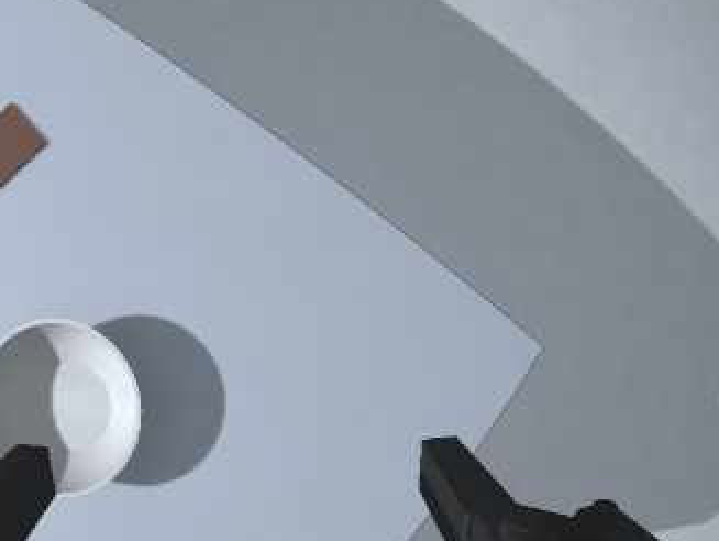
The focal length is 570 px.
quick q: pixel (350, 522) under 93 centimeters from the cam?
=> Yes
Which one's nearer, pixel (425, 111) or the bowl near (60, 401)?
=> bowl near (60, 401)
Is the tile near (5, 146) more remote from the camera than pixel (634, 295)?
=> No
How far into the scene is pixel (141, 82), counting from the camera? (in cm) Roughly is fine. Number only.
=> 41
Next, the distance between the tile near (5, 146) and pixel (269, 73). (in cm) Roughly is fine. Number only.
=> 103
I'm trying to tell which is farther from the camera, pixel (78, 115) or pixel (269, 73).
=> pixel (269, 73)
